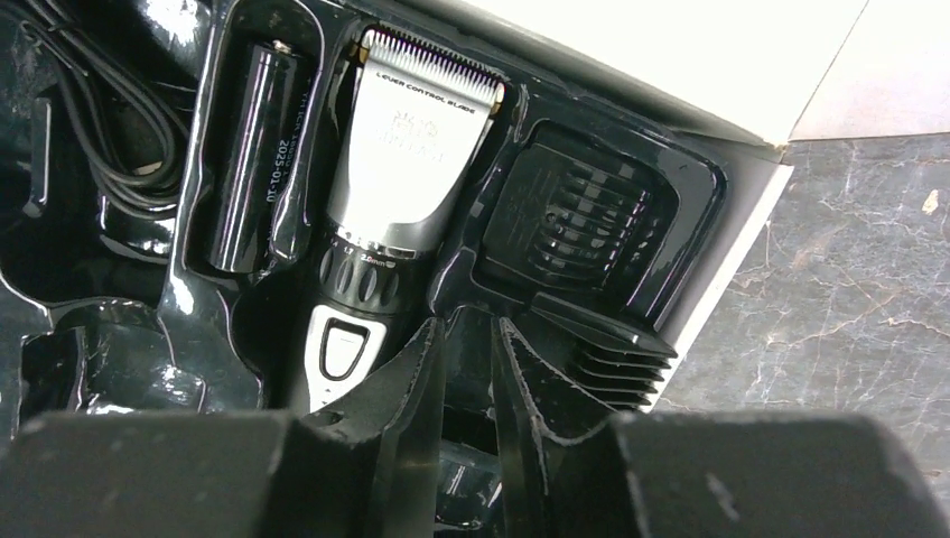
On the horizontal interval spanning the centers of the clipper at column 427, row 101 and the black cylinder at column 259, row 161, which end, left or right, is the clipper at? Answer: Right
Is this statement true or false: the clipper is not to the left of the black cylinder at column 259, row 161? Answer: True
